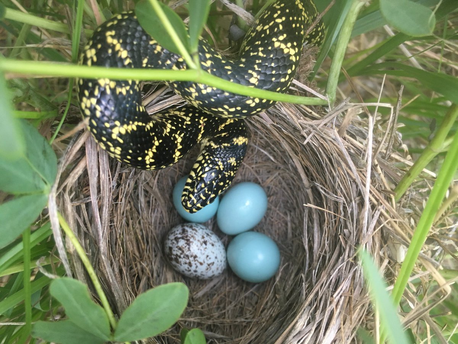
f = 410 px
How wide does the hand have to open to take the blue egg seen at (242, 208) (cm)? Reply in plain English. -> It's about 1.4 centimeters across.
is the speckled egg seen at (195, 250) thinner than 3.6 centimeters across
(yes/no) -> yes
